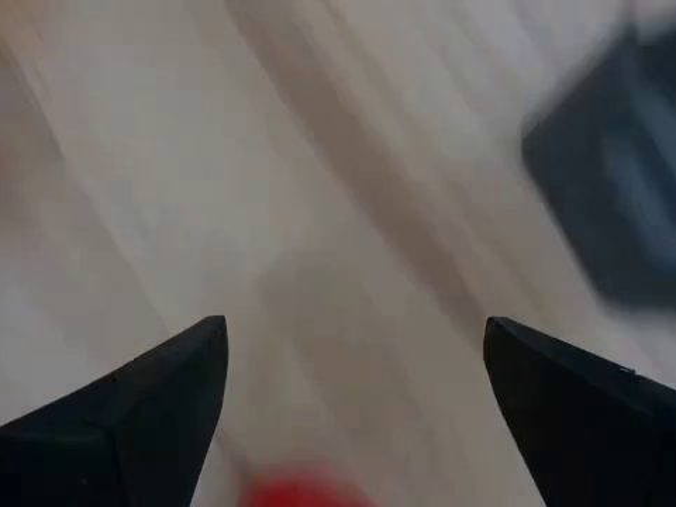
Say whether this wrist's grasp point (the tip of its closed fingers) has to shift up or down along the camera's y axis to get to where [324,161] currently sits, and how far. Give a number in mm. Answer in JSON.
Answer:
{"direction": "up", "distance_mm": 66}

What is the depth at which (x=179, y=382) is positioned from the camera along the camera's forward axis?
7.5 cm

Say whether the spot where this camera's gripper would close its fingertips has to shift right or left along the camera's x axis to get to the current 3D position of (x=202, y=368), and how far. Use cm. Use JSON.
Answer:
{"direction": "left", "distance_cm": 3.1}

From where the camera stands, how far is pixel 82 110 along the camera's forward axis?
220 mm

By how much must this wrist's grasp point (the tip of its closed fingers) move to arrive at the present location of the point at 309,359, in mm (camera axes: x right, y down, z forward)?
(-20, 32, 109)

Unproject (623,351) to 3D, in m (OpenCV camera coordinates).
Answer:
(0.147, 0.051, 0.241)

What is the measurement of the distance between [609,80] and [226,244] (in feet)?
0.755

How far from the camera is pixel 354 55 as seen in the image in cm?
24.4

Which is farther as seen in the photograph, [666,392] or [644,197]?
[644,197]

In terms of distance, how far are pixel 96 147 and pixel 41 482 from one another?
0.211 meters

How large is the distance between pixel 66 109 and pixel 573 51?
27.3 centimetres

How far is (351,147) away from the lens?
237mm

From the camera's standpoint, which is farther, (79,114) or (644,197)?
(644,197)

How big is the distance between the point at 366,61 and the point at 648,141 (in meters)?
0.163

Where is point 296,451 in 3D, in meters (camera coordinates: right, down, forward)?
(-0.019, 0.092, 0.212)

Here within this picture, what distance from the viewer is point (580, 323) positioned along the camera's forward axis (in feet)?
0.788

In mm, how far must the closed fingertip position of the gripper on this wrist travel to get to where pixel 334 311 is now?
115

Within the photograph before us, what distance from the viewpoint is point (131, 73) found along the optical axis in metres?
0.226

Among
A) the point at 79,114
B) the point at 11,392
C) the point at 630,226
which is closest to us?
the point at 11,392

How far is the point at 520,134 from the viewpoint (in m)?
0.251

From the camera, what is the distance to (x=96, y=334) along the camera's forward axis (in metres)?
0.207

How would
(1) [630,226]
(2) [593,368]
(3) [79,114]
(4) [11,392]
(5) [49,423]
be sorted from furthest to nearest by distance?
(1) [630,226] > (3) [79,114] > (4) [11,392] > (2) [593,368] > (5) [49,423]

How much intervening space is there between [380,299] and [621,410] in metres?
0.162

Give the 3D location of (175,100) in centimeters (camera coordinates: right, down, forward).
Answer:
(-8.2, -7.7, 22.8)

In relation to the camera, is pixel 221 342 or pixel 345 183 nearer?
pixel 221 342

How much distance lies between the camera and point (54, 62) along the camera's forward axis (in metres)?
0.222

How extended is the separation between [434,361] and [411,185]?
3.51 inches
